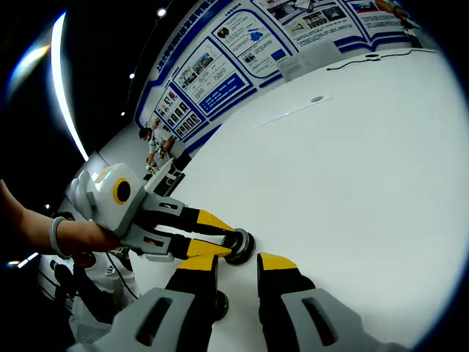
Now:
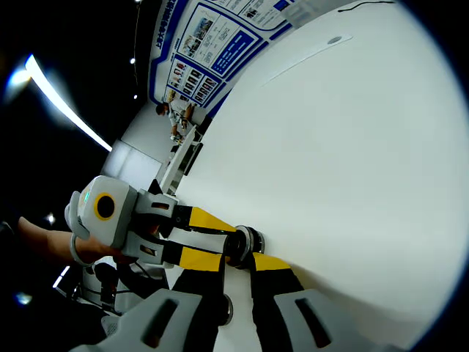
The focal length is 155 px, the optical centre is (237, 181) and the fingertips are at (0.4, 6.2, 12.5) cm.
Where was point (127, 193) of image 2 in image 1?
[141, 187]
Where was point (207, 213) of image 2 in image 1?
[212, 215]
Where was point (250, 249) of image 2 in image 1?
[244, 249]
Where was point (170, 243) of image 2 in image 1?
[178, 236]
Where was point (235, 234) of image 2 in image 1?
[233, 234]
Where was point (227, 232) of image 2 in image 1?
[227, 231]
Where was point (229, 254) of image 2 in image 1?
[230, 248]
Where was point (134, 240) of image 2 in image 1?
[137, 232]
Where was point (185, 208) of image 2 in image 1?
[192, 210]
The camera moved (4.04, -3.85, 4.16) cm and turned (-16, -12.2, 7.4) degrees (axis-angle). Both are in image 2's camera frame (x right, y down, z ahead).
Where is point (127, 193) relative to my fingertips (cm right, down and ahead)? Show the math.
Match in image 1: (141, 187)
Lens distortion: too large to triangulate
Estimated depth ≈ 13.2 cm
Right of the camera ≈ -11.4 cm
Down from the camera ≈ 1.2 cm
From the fingertips = (right, down, depth) − fingertips = (-11.4, 1.2, 13.2) − (0.4, 6.2, 12.5) = (-11.8, -5.0, 0.7) cm
Would closing now pinch that exact spot? no
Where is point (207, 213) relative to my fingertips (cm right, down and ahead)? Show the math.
Match in image 1: (212, 215)
Lens distortion: small
Without the rotation = (212, 215) rotated by (16, 12.2, -7.4) degrees = (247, 172)
Shift in y = 172 − 213 = -41 px
Pixels from centre = 172 − 181 = -9 px
Depth = (focal length × move down − pixels from centre × move ahead) / shift = (155 × (-3.85) − (-9) × 4.16) / (-41) = (-596.75 − (-37.44)) / (-41) = -559.31 / (-41) = 13.6 cm
Right of the camera ≈ -2.8 cm
Down from the camera ≈ 2.9 cm
From the fingertips = (right, down, depth) − fingertips = (-2.8, 2.9, 13.6) − (0.4, 6.2, 12.5) = (-3.2, -3.3, 1.1) cm
Would closing now pinch that exact spot? no
